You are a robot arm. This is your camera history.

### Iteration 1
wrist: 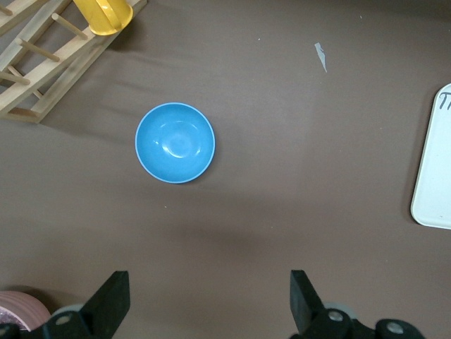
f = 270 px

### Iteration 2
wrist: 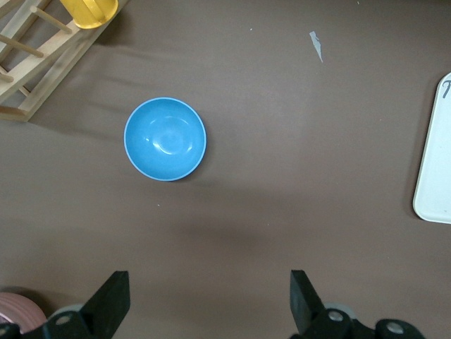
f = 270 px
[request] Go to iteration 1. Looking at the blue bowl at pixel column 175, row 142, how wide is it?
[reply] 5.4 inches
